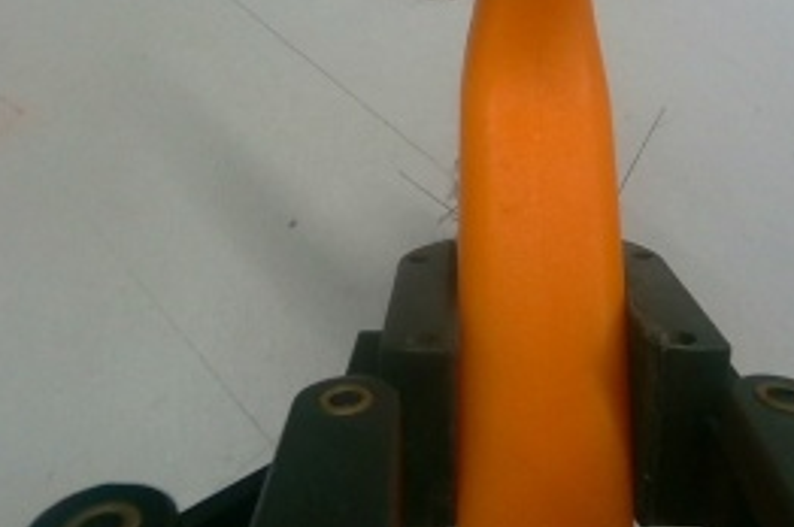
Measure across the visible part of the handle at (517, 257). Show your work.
True span ≈ 2.2 cm
Endpoints: (459, 257), (622, 257)
Span in pixels = 622 - 459 = 163 px
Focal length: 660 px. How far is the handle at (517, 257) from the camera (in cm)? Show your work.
Depth = focal length · true span / span in pixels = 660 · 2.2 / 163 = 8.9 cm
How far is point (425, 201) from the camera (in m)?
0.208
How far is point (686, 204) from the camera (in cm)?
20.8
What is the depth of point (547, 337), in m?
0.083
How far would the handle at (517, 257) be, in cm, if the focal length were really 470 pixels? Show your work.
Depth = focal length · true span / span in pixels = 470 · 2.2 / 163 = 6.3 cm
